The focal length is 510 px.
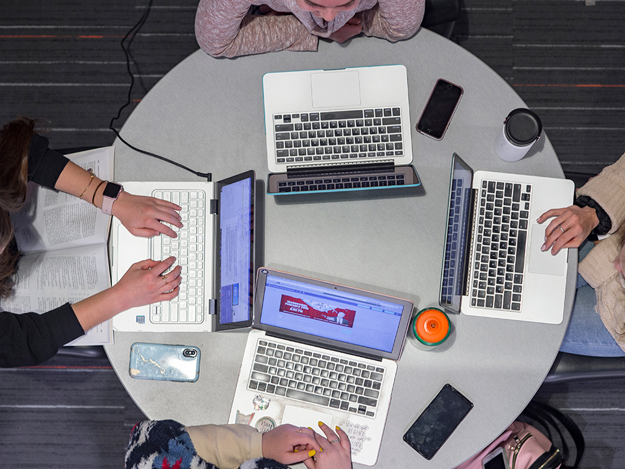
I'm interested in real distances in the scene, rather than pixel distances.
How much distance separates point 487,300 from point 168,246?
35.6 inches

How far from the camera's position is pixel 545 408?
192 centimetres

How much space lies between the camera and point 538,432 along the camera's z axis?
167 centimetres

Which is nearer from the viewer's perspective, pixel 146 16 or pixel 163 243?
pixel 163 243

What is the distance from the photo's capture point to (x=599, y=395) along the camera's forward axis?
208 cm

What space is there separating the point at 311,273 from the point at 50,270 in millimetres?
776

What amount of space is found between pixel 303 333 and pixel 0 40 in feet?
6.45

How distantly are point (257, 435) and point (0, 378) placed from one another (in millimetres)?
1383

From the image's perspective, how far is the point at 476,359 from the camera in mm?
1409

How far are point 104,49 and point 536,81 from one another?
1888mm

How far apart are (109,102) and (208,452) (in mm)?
1591

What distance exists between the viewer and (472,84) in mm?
1487

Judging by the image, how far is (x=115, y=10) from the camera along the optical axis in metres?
2.26

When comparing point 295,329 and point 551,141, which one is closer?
point 295,329

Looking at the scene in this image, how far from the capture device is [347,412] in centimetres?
138

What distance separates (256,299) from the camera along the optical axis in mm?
1371

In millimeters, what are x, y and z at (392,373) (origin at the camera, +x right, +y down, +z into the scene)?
(216, 377, 1390)

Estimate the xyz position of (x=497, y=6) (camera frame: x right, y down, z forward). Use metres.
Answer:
(0.81, -0.99, 2.24)

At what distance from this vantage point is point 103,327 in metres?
1.44

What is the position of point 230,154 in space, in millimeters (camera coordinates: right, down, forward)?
(-237, -233, 1482)

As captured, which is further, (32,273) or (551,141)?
(551,141)
